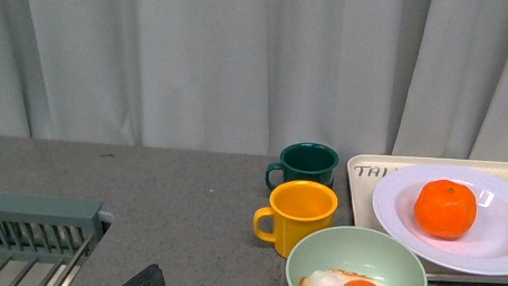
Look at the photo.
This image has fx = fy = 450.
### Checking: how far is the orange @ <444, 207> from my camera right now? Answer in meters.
0.53m

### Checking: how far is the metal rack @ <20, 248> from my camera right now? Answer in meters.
0.60m

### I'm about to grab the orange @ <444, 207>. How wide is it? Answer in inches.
3in

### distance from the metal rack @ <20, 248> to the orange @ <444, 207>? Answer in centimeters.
56cm

